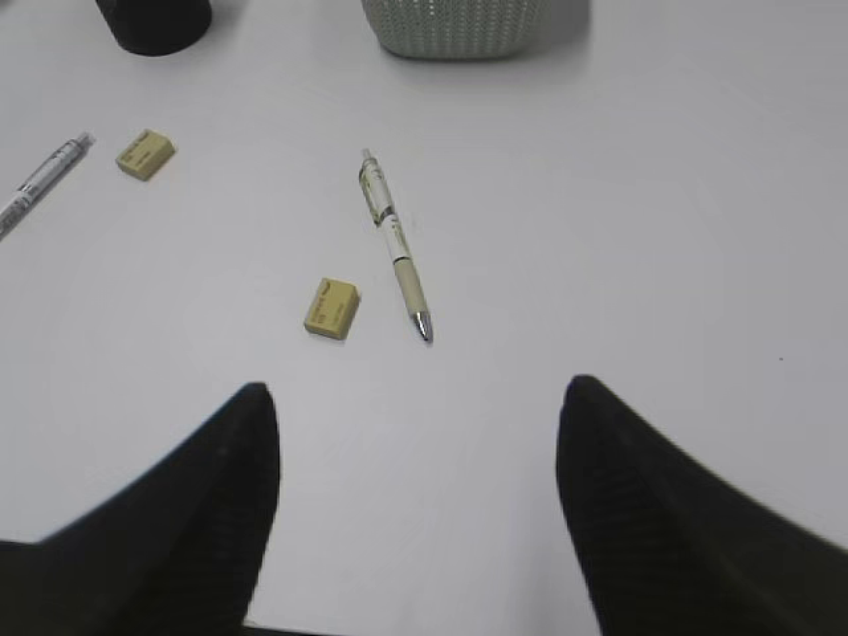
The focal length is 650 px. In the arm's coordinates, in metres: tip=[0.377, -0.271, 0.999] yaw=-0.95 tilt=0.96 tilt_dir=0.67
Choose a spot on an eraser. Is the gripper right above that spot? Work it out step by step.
Eraser: at (334, 305)
Spot straight below the gripper: (447, 580)
Error right in the image ~ -0.059 m
Error up in the image ~ 0.144 m
Image right, in the arm's axes = (cos(yaw), sin(yaw)) = (cos(-0.95), sin(-0.95)) = (0.582, -0.813)
Image up, in the arm's axes = (-sin(yaw), cos(yaw)) = (0.813, 0.582)
Move = error right * image right + error up * image up = -0.059 * (0.582, -0.813) + 0.144 * (0.813, 0.582) = (0.083, 0.132) m
Goal = tip + move = (0.377, -0.271) + (0.083, 0.132) = (0.460, -0.139) m
Distance to move = sqrt(0.083**2 + 0.132**2) = 0.156 m
Lined up (within 0.02 m)? 0.156 >= 0.02, so no
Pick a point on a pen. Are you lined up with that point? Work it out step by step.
Pen: at (372, 179)
Spot straight below the gripper: (447, 580)
Error right in the image ~ -0.039 m
Error up in the image ~ 0.237 m
Image right, in the arm's axes = (cos(yaw), sin(yaw)) = (cos(-0.95), sin(-0.95)) = (0.582, -0.813)
Image up, in the arm's axes = (-sin(yaw), cos(yaw)) = (0.813, 0.582)
Move = error right * image right + error up * image up = -0.039 * (0.582, -0.813) + 0.237 * (0.813, 0.582) = (0.170, 0.170) m
Goal = tip + move = (0.377, -0.271) + (0.170, 0.170) = (0.547, -0.101) m
Distance to move = sqrt(0.170**2 + 0.170**2) = 0.240 m
Lined up (within 0.02 m)? 0.240 >= 0.02, so no
